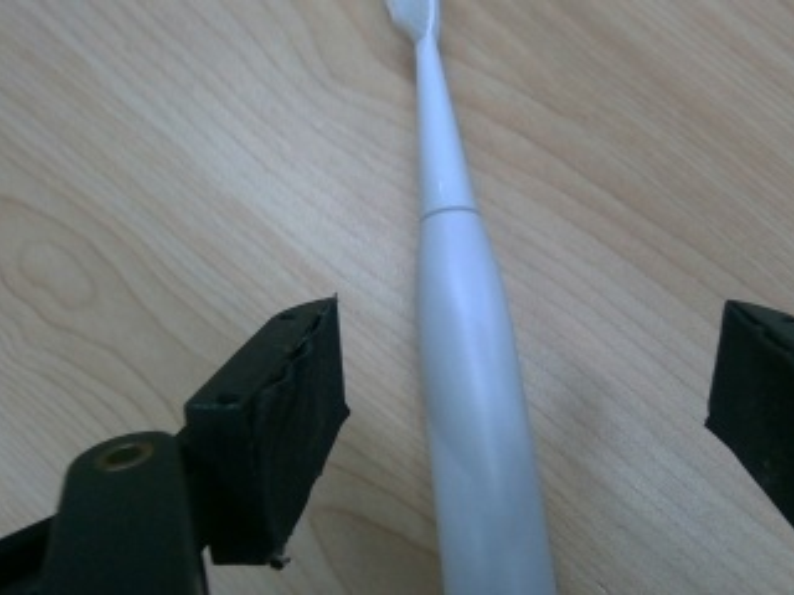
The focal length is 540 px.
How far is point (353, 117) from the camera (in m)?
0.16
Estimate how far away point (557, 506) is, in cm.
13.9
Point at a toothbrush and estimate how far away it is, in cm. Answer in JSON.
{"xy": [482, 464], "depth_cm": 11.9}
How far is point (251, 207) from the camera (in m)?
0.15
